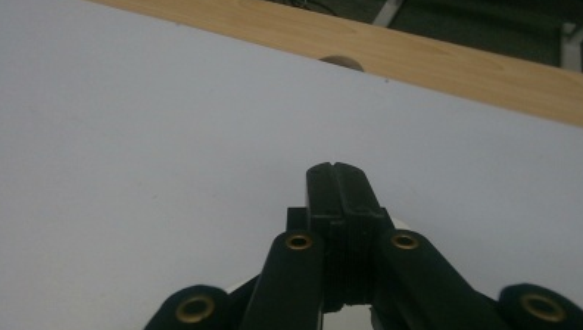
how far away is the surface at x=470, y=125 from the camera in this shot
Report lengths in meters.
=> 0.23
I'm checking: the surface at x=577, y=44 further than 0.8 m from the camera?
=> yes
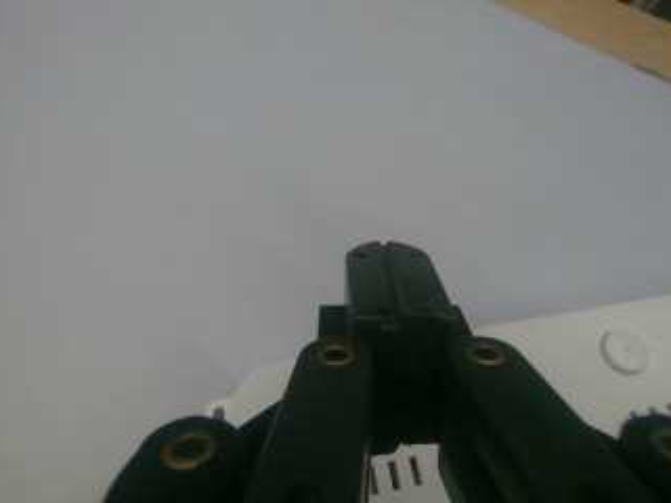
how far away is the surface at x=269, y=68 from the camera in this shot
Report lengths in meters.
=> 0.26
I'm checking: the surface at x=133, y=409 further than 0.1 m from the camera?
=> yes
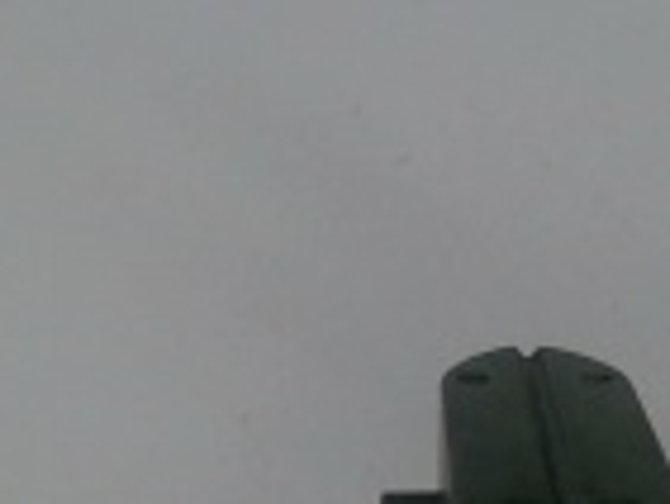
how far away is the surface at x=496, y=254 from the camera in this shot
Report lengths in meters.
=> 0.19
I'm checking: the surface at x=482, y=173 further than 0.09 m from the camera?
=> yes
